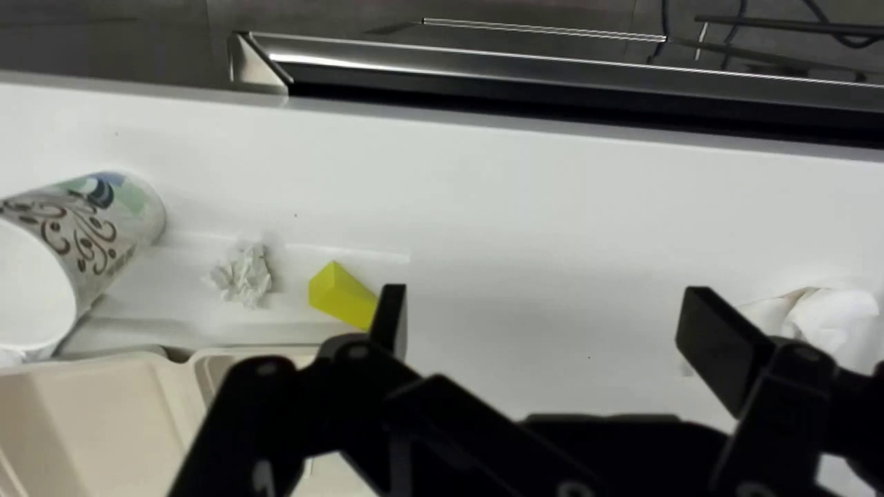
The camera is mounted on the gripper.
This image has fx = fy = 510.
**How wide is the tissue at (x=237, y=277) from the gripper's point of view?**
0.042 meters

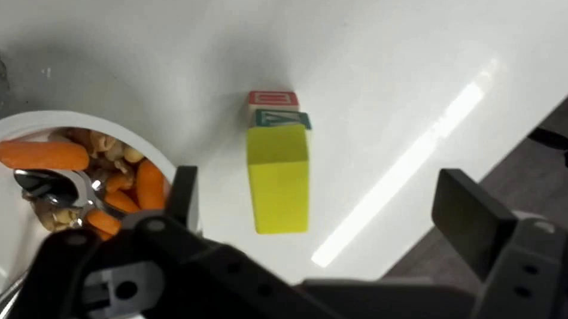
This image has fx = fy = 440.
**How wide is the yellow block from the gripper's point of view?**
0.027 meters

